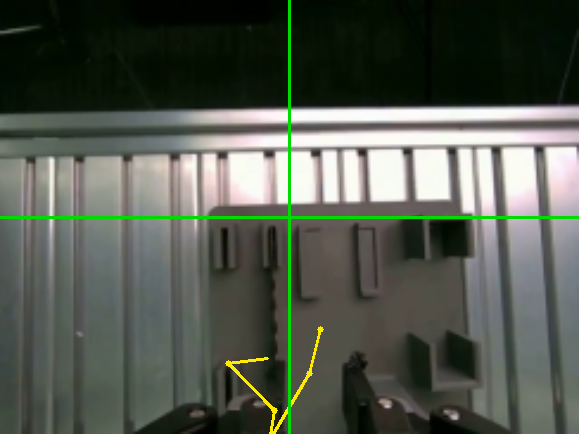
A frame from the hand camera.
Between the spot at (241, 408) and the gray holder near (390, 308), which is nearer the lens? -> spot at (241, 408)
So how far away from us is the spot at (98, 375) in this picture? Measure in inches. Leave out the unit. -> 11.3
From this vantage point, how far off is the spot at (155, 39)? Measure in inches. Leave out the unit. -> 44.6
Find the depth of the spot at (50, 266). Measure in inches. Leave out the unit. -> 11.4
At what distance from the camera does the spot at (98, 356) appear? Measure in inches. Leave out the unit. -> 11.3
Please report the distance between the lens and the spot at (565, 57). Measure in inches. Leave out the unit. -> 47.3
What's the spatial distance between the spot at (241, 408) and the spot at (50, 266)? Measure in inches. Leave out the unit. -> 10.1
